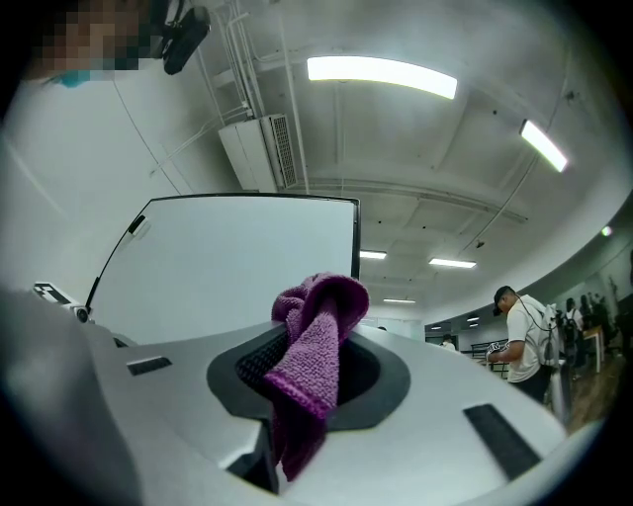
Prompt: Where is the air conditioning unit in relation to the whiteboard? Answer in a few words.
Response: Above the whiteboard

Prompt: What's the additional depth of pixel [232, 201] compared with pixel [284, 314] in centimeters?
Response: 41.2 cm

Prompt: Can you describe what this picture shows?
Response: A fisheye view of a large room with ceiling lights shows a purple cloth in the foreground, a whiteboard behind it, and a person in a white shirt and dark cap standing on the right.

Prompt: Which of pixel [355, 113] and pixel [261, 222] is the camera farther from?
Response: pixel [355, 113]

Prompt: Which sits in front relative to the camera, the whiteboard at [227, 261] or pixel [341, 184]?
Response: the whiteboard at [227, 261]

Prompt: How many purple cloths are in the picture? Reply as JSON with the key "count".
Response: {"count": 1}

Prompt: Depth estimate for pixel [374, 300], please. [centimeters]
Response: 526.0 cm

